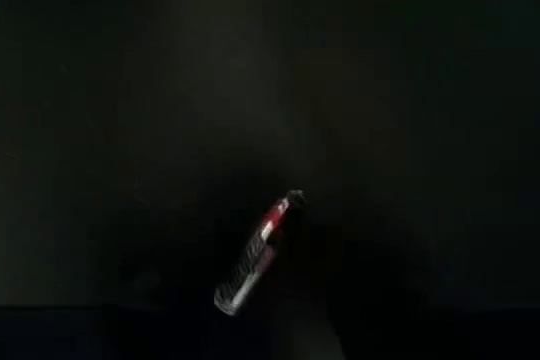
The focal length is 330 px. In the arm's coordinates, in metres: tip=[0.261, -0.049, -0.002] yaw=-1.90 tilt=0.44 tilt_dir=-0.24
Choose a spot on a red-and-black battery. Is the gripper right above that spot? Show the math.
Red-and-black battery: at (233, 290)
Spot straight below the gripper: (262, 239)
Gap right in the image ≈ -0.010 m
Gap up in the image ≈ -0.017 m
Image right, in the arm's axes = (cos(yaw), sin(yaw)) = (cos(-1.90), sin(-1.90)) = (-0.323, -0.946)
Image up, in the arm's axes = (-sin(yaw), cos(yaw)) = (0.946, -0.323)
Move = gap right * image right + gap up * image up = -0.010 * (-0.323, -0.946) + (-0.017) * (0.946, -0.323) = (-0.013, 0.015) m
Goal = tip + move = (0.261, -0.049) + (-0.013, 0.015) = (0.248, -0.034) m
Length of the move = sqrt((-0.013)^2 + 0.015^2) = 0.01985 m
Lined up (within 0.02 m)? 0.01985 < 0.02, so yes
